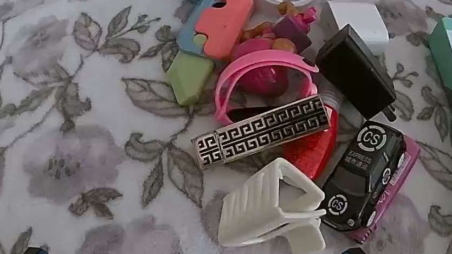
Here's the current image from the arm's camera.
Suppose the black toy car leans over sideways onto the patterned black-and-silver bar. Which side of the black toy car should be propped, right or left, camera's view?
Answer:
left
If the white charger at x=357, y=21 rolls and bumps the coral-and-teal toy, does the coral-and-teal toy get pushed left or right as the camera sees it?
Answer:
left
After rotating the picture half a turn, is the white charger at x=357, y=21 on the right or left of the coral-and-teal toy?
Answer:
left
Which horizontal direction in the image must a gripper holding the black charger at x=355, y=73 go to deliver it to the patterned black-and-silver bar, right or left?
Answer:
left
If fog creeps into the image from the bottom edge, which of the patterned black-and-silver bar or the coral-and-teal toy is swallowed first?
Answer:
the patterned black-and-silver bar
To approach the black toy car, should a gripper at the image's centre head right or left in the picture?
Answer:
right
